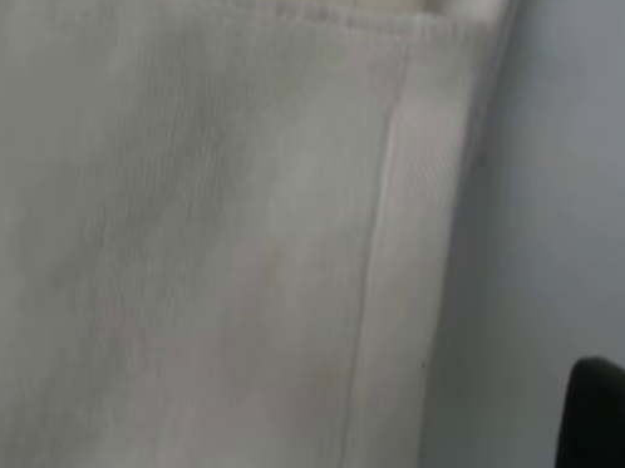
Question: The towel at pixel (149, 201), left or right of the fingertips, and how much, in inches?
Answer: left by 1.0 in

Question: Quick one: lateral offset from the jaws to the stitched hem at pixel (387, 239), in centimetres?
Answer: right by 3.7 cm

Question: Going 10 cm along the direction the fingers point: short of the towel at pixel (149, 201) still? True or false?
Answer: false

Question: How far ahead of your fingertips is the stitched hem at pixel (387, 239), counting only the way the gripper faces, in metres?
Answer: 0.085 m

